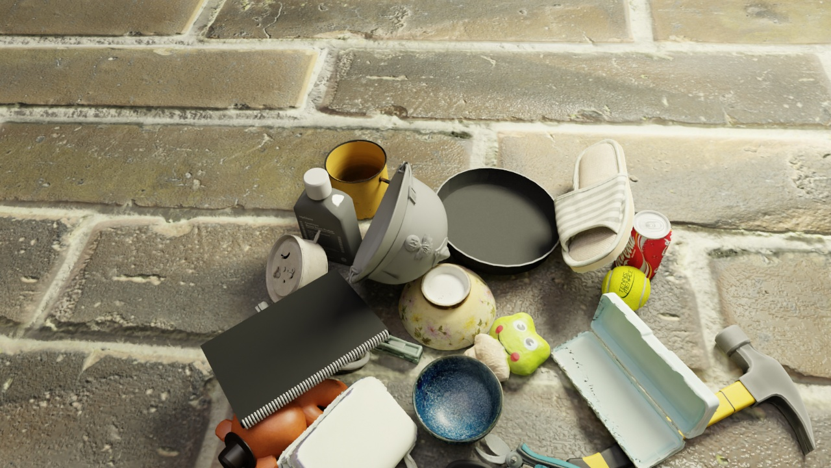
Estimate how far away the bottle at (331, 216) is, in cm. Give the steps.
Edge pixels: (314, 167), (344, 265)
Actual size ≈ 15.3 cm
Size in the image = √((344 − 314)² + (265 − 167)²) = 102 px
Focal length ≈ 600 px
Distance from the camera = focal length × actual size ÷ size in the image = 600 × 15.3 ÷ 102 = 90.0 cm
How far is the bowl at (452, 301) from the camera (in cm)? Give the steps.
Edge pixels: (398, 306), (495, 306)
Actual size ≈ 14.1 cm
Size in the image = 495 − 398 = 97 px
Distance from the camera = focal length × actual size ÷ size in the image = 600 × 14.1 ÷ 97 = 87.2 cm
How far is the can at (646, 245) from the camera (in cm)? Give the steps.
Edge pixels: (660, 212), (636, 268)
Actual size ≈ 8.8 cm
Size in the image = √((660 − 636)² + (268 − 212)²) = 61 px
Distance from the camera = focal length × actual size ÷ size in the image = 600 × 8.8 ÷ 61 = 86.6 cm
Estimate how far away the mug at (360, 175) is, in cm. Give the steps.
Edge pixels: (358, 140), (359, 220)
Actual size ≈ 13.3 cm
Size in the image = √((359 − 358)² + (220 − 140)²) = 80 px
Distance from the camera = focal length × actual size ÷ size in the image = 600 × 13.3 ÷ 80 = 99.8 cm
